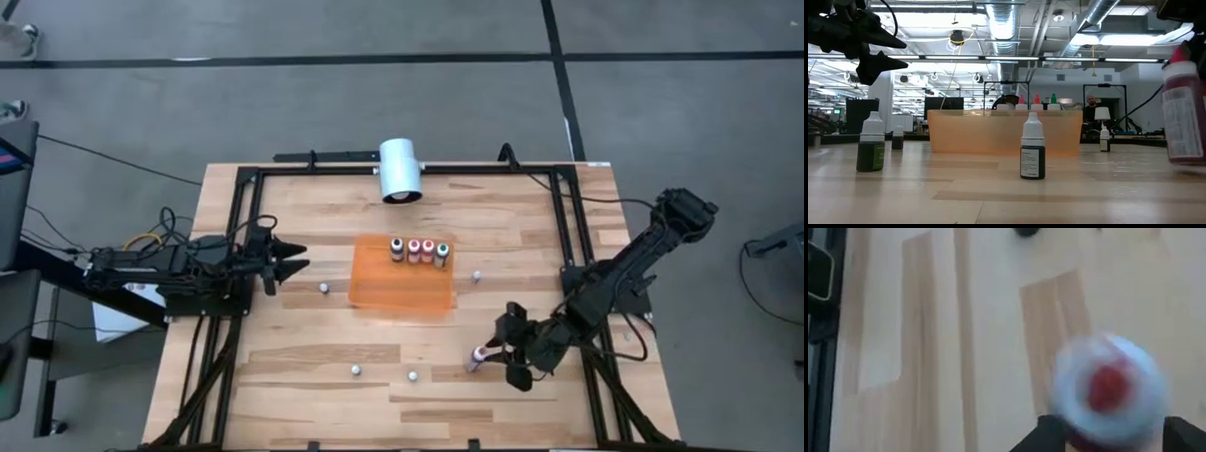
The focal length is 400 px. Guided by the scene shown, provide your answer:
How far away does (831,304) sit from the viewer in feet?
1.007

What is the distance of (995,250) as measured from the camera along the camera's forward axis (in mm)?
267

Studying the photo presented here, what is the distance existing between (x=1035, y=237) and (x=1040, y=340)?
0.072 m

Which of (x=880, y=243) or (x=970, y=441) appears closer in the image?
(x=970, y=441)

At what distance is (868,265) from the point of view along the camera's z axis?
318 mm

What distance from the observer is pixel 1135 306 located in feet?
0.672

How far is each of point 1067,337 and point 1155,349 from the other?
0.160 feet

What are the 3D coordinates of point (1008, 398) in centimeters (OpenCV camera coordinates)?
(0.2, 3.2, 22.0)

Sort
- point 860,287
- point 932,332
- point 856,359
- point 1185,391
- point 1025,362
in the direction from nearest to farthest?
point 1185,391
point 1025,362
point 932,332
point 856,359
point 860,287

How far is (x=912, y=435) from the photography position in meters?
0.241

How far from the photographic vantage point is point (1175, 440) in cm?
8.6

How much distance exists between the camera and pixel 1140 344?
0.640 feet

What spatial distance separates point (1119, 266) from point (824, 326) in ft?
0.702

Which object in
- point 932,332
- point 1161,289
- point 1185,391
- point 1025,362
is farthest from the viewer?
point 932,332

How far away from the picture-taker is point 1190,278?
0.646ft

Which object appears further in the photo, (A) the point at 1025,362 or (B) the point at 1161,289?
(A) the point at 1025,362

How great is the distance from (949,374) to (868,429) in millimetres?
62

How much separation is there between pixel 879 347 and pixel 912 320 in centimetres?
2.9

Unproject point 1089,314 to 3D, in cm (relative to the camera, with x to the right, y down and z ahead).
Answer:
(4.6, -1.4, 21.7)

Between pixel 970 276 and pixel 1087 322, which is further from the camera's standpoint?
pixel 970 276

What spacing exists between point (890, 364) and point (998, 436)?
0.312 feet

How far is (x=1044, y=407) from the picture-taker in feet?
0.684

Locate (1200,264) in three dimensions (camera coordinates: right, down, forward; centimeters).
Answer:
(10.2, -4.0, 19.8)
